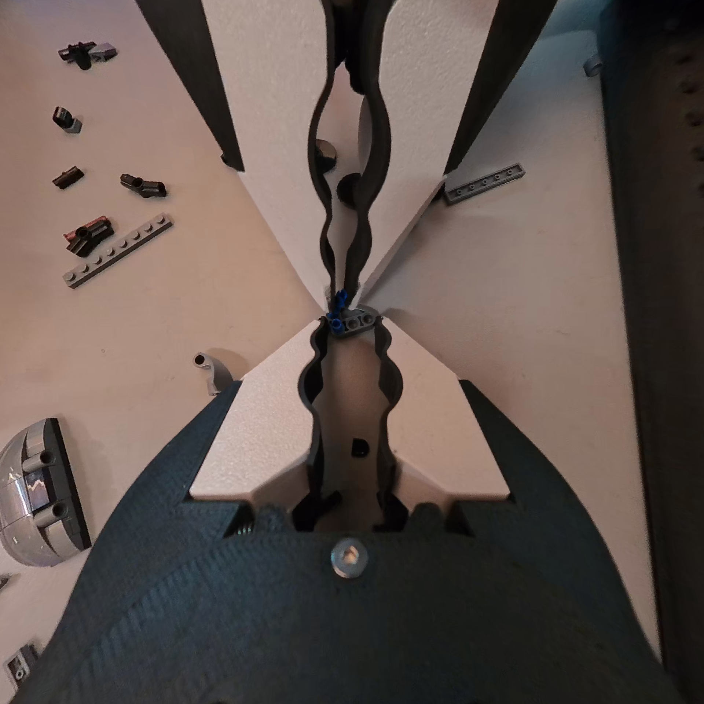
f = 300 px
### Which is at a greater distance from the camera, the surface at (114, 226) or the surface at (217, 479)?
The surface at (114, 226) is farther.

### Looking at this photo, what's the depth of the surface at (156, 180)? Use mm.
Depth: 178 millimetres.

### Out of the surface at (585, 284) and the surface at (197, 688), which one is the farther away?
The surface at (585, 284) is the farther one.

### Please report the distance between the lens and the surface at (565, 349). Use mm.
149 millimetres or so.

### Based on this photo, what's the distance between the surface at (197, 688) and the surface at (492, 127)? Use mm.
252 millimetres

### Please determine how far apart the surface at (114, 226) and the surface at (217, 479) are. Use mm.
Roughly 183 millimetres.

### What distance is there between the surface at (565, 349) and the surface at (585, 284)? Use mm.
It's about 39 millimetres.

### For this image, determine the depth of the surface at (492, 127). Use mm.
The surface at (492, 127) sits about 180 millimetres away.

